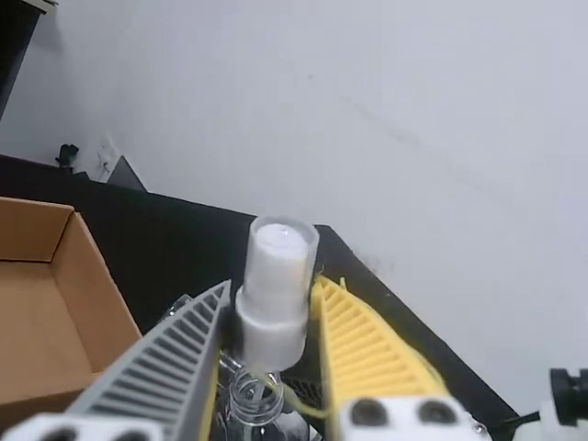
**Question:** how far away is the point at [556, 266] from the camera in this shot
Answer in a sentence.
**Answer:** The point at [556, 266] is at a depth of 57.3 centimeters.

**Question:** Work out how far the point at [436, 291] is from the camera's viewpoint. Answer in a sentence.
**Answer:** The point at [436, 291] is at a depth of 65.8 centimeters.

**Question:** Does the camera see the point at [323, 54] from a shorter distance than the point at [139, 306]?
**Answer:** no

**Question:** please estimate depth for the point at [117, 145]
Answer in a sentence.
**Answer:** The distance between the lens and the point at [117, 145] is 121.6 centimeters.

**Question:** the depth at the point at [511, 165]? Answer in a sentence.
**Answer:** The point at [511, 165] lies at roughly 61.3 centimeters from the camera.

